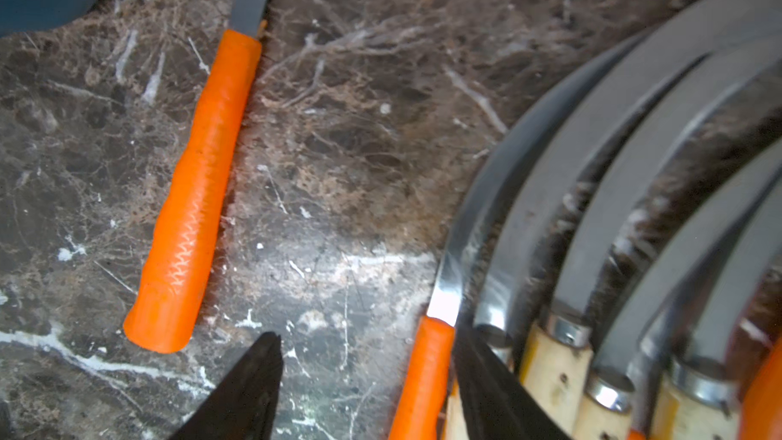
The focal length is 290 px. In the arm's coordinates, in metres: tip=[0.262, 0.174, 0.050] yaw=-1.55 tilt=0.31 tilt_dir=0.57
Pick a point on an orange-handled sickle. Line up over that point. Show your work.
Orange-handled sickle: at (198, 193)
Spot straight below the gripper: (385, 280)
Offset right in the picture ≈ -0.080 m
Offset up in the picture ≈ 0.039 m
Picture right, in the arm's axes = (cos(yaw), sin(yaw)) = (cos(-1.55), sin(-1.55)) = (0.021, -1.000)
Picture up, in the arm's axes = (-sin(yaw), cos(yaw)) = (1.000, 0.021)
Move = offset right * picture right + offset up * picture up = -0.080 * (0.021, -1.000) + 0.039 * (1.000, 0.021) = (0.037, 0.081) m
Goal = tip + move = (0.262, 0.174) + (0.037, 0.081) = (0.299, 0.255) m
Length of the move = sqrt(0.037^2 + 0.081^2) = 0.089 m
Lined up before moving (within 0.02 m)? 0.089 >= 0.02, so no
